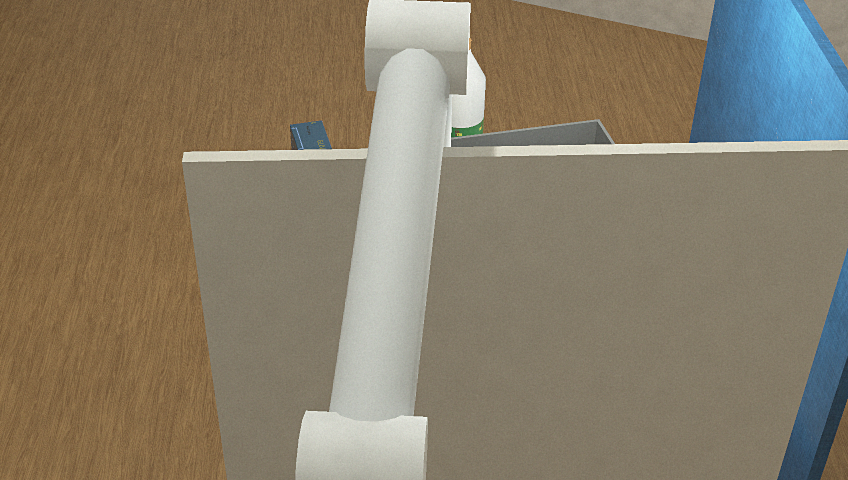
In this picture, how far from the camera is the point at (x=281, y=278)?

~1.44 metres

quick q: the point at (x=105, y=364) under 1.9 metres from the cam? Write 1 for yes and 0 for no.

0

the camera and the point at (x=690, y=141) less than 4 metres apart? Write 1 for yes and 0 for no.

1

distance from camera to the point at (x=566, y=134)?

~2.14 metres

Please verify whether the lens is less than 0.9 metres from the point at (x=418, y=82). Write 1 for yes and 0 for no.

0

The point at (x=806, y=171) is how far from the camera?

~1.37 metres

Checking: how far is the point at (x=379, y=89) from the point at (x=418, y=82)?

~0.05 metres

